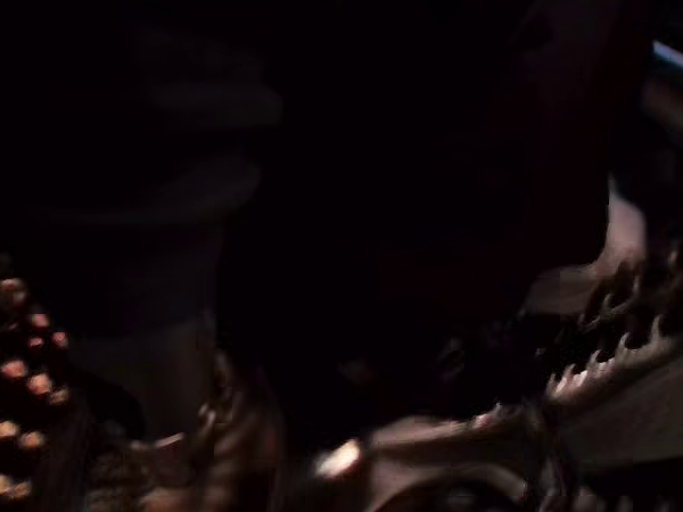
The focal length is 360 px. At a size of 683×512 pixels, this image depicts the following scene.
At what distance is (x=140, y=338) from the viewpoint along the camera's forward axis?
0.064 metres

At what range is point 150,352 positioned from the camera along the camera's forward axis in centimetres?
6.6

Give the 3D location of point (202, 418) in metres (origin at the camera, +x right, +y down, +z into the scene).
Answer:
(-0.032, 0.038, 0.080)

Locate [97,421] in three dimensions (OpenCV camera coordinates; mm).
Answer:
(-55, 37, 77)

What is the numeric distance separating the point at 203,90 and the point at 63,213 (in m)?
0.028

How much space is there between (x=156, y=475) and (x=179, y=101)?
0.286 feet

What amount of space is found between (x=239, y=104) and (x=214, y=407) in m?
0.068

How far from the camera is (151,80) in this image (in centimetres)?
4.5

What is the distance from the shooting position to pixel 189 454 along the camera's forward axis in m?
0.083

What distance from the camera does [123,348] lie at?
64 mm

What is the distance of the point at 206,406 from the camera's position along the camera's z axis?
3.11 inches

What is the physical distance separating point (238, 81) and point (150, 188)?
20 millimetres

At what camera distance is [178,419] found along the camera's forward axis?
0.252 feet

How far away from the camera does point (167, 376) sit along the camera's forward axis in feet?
0.230

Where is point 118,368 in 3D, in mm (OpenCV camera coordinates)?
(-43, 22, 67)

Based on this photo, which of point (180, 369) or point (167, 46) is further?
point (180, 369)

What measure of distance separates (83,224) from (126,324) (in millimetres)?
20

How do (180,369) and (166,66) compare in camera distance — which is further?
(180,369)

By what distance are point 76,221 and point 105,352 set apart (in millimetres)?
26

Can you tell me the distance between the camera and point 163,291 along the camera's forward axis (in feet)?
0.203
